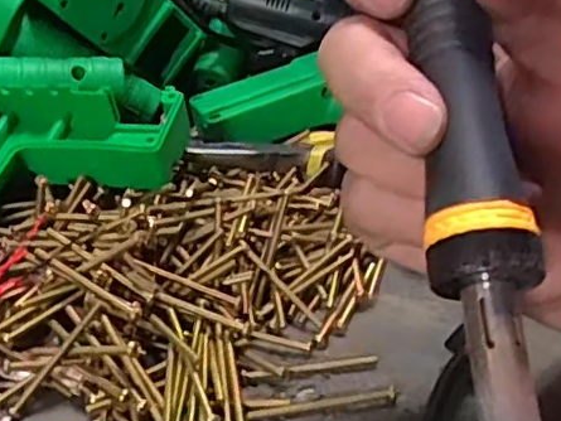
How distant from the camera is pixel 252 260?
13.04 inches

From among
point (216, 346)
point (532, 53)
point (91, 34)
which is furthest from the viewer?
point (91, 34)

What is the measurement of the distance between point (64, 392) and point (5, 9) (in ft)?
0.781

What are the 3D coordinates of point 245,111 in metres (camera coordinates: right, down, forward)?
(-0.021, -0.055, 0.413)

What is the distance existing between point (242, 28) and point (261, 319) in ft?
0.793

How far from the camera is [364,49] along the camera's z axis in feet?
0.624

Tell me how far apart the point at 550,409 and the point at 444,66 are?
172 millimetres

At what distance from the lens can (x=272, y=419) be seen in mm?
274

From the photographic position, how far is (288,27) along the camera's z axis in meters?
0.493

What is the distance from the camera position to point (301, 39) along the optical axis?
49.0 cm

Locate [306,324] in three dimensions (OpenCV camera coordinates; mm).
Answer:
(11, 51, 326)

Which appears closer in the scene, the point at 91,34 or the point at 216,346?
the point at 216,346

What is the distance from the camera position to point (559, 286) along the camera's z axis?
0.232m

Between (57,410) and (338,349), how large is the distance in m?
0.121

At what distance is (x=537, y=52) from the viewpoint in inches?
7.76

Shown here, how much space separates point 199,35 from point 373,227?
0.982ft

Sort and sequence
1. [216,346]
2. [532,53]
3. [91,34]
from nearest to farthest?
1. [532,53]
2. [216,346]
3. [91,34]

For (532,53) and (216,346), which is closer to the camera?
(532,53)

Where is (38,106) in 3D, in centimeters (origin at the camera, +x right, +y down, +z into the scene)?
(-12.9, -5.6, 37.6)

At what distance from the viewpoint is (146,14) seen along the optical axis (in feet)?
1.434

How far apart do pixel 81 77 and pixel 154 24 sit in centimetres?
6.5

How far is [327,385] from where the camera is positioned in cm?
29.4
